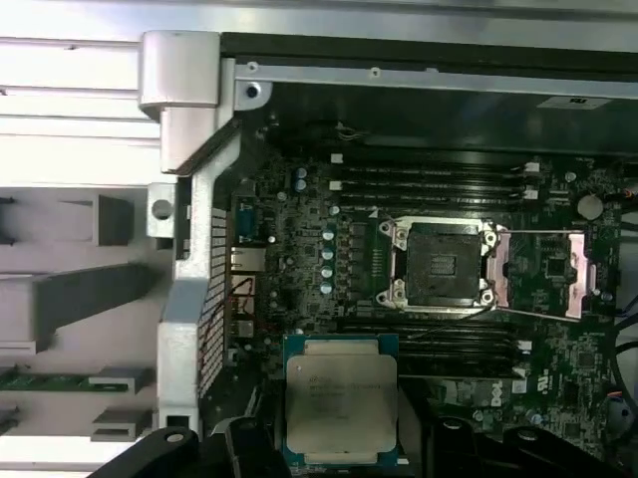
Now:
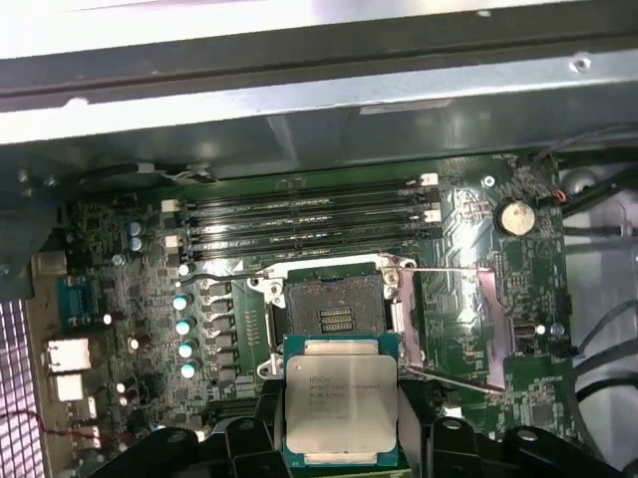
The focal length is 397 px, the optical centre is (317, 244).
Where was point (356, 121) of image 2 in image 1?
[525, 111]
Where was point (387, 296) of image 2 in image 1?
[483, 253]
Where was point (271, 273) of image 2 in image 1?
[399, 222]
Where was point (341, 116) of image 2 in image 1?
[525, 105]
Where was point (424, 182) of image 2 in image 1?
[528, 169]
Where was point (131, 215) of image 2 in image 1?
[295, 163]
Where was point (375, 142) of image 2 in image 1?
[511, 131]
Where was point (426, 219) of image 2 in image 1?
[525, 196]
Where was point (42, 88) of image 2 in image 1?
[412, 59]
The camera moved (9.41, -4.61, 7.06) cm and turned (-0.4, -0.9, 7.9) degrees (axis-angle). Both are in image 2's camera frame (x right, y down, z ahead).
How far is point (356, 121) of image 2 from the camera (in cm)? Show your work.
Match in image 1: (525, 111)
Lens distortion: small
With the camera's turn undone = (525, 111) rotated by (0.4, 0.9, -7.9) degrees = (513, 79)
Parallax in x = 513 - 356 = 157 px
Pixels from centre = 513 - 317 = 196 px
Depth = (focal length * move right - pixels from centre * move ahead) / parallax = (397 * 9.41 - 196 * 7.06) / 157 = (3735.77 - 1383.76) / 157 = 2352.01 / 157 = 15.0 cm
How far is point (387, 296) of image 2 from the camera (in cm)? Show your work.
Match in image 1: (483, 253)
Lens distortion: small
With the camera's turn undone = (483, 253) rotated by (0.4, 0.9, -7.9) degrees = (490, 227)
Parallax in x = 490 - 387 = 103 px
Pixels from centre = 490 - 317 = 173 px
Depth = (focal length * move right - pixels from centre * move ahead) / parallax = (397 * 9.41 - 173 * 7.06) / 103 = (3735.77 - 1221.38) / 103 = 2514.39 / 103 = 24.4 cm
